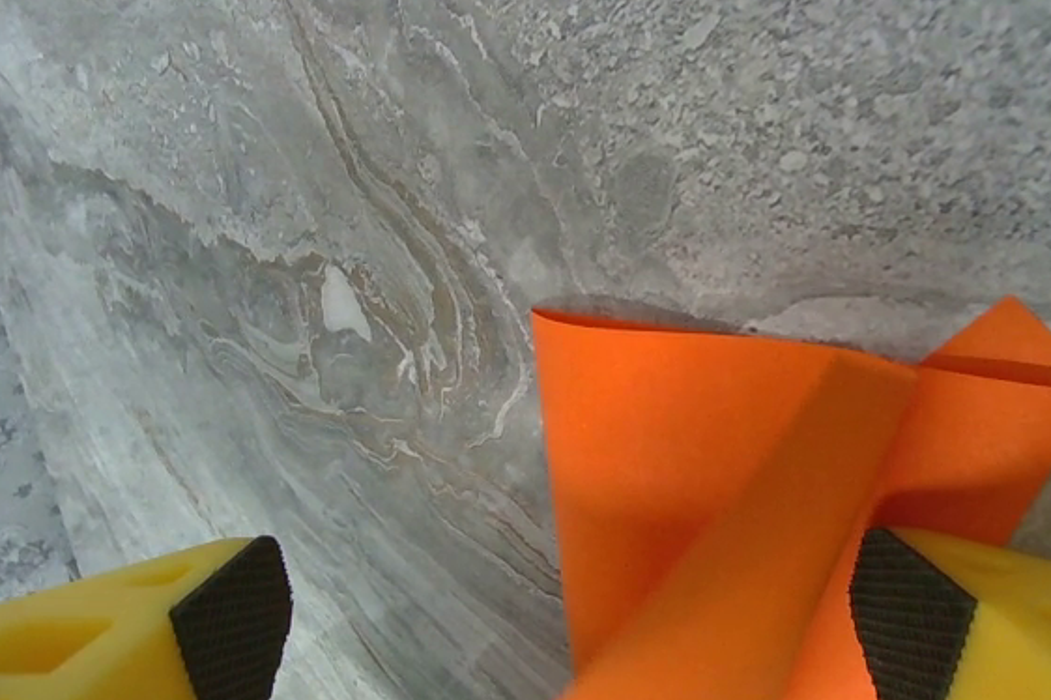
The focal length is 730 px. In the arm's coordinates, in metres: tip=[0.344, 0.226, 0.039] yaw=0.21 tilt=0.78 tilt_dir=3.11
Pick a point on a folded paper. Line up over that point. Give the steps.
Folded paper: at (713, 476)
Where the gripper would land: (679, 495)
Offset right in the image ≈ 0.006 m
Offset up in the image ≈ 0.005 m
Image right, in the arm's axes = (cos(yaw), sin(yaw)) = (cos(0.21), sin(0.21)) = (0.978, 0.208)
Image up, in the arm's axes = (-sin(yaw), cos(yaw)) = (-0.208, 0.978)
Move = offset right × image right + offset up × image up = 0.006 × (0.978, 0.208) + 0.005 × (-0.208, 0.978) = (0.005, 0.006) m
Target = tip + move = (0.344, 0.226) + (0.005, 0.006) = (0.349, 0.232) m
Distance to move = √(0.005² + 0.006²) = 0.008 m
Lined up to begin with (within 0.02 m)? 0.008 < 0.02, so yes
